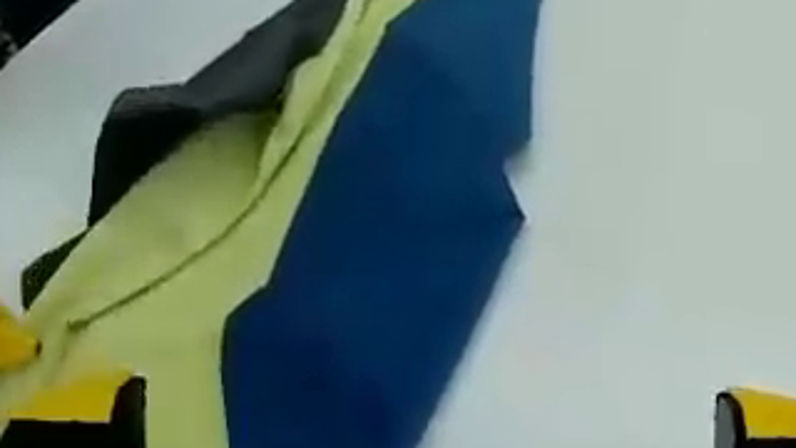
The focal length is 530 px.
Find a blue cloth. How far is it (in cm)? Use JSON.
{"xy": [342, 357], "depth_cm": 15.2}
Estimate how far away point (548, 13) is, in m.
0.313
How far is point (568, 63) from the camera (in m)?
0.271
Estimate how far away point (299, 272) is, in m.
0.176
